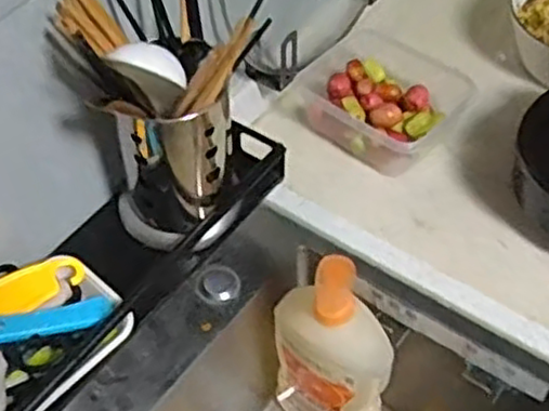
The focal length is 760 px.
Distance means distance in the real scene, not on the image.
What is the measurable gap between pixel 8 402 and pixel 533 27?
0.664m

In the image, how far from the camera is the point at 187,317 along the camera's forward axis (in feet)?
2.361

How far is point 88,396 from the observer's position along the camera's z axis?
67.0cm

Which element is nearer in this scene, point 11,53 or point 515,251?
point 11,53

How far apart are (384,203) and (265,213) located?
0.404ft

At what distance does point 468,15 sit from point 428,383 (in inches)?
17.45

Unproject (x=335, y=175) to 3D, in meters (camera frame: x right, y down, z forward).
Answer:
(0.063, -0.032, 0.817)

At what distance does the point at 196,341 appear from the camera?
0.708 metres

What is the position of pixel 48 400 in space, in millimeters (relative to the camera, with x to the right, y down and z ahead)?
(-178, 154, 586)

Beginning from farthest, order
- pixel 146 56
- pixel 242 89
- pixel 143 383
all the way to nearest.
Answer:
pixel 242 89 > pixel 143 383 > pixel 146 56

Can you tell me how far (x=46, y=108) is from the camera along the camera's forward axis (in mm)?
606

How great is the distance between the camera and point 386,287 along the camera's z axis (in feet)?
2.463

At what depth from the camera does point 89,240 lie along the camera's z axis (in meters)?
0.693

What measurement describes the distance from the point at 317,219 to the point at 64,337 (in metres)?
0.292

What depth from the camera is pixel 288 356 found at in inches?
29.75

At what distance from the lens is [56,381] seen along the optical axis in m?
0.595

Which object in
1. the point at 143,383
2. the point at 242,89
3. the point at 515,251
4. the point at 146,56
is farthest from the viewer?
the point at 242,89

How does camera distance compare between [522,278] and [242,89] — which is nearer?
[522,278]

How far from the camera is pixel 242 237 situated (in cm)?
78.2

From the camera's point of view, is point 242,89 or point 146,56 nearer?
point 146,56

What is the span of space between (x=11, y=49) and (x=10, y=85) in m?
0.033

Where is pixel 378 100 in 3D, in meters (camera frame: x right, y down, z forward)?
(0.110, -0.114, 0.829)

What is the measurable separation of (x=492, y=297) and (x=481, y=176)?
6.41 inches
